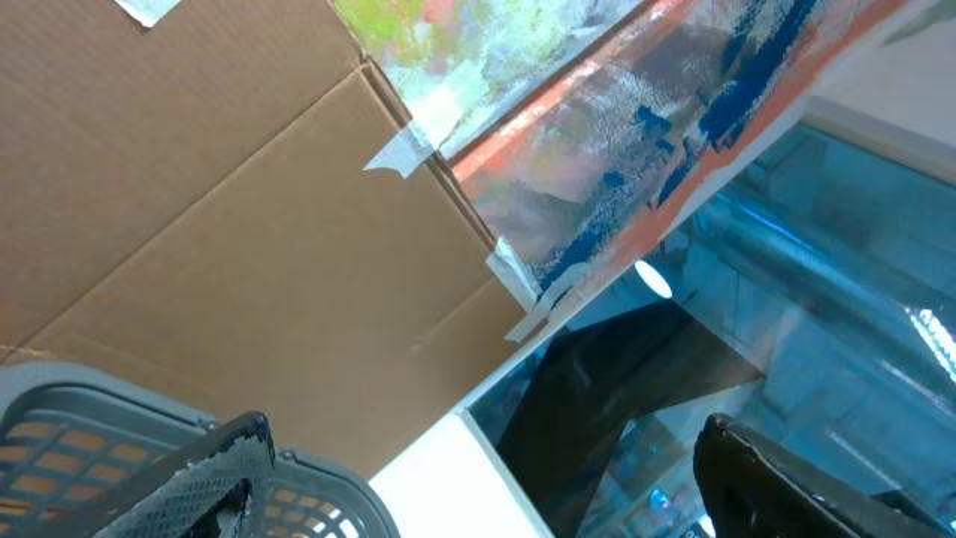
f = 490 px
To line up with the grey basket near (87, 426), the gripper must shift left.
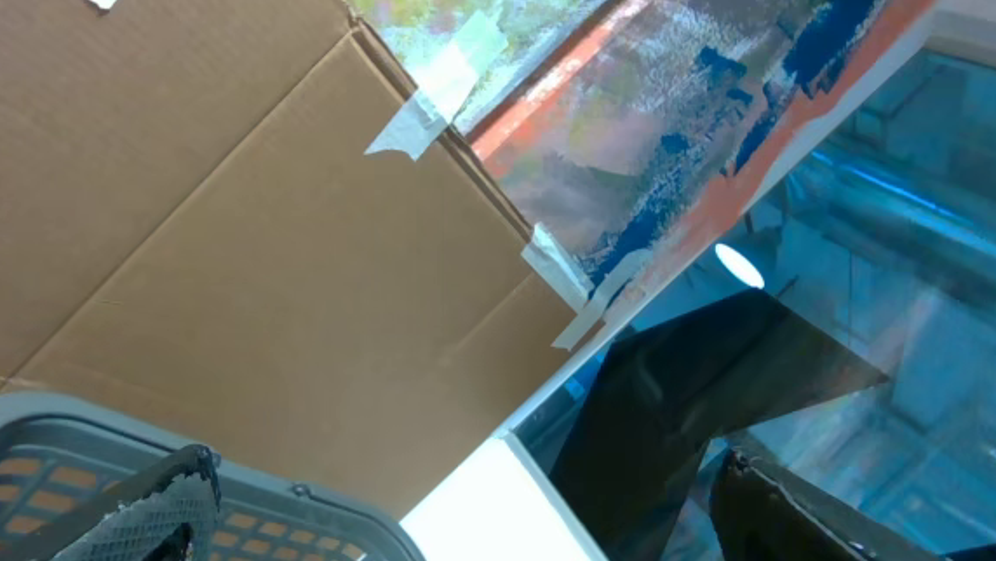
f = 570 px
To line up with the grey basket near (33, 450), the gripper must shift left.
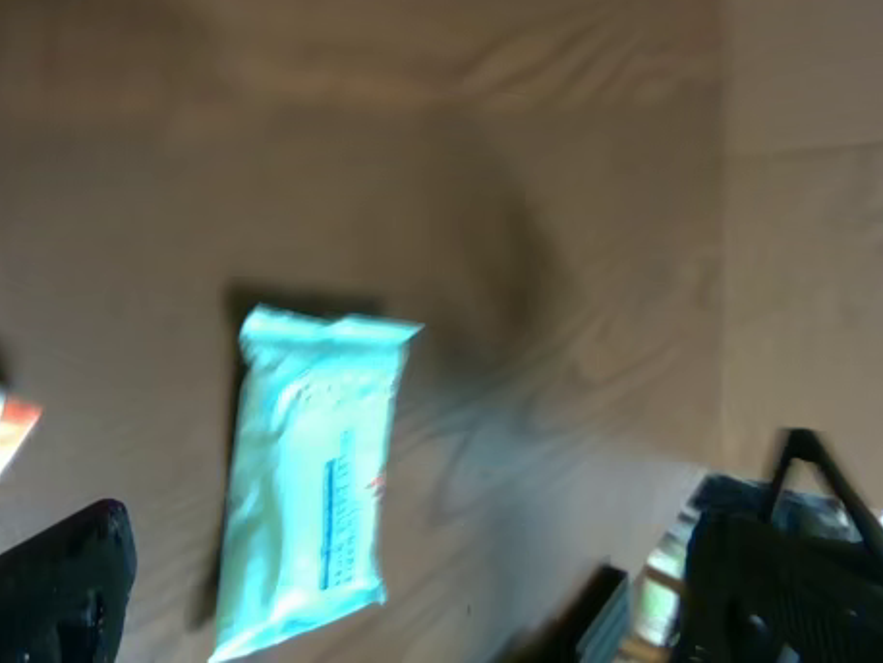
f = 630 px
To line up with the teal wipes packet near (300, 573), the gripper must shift left.
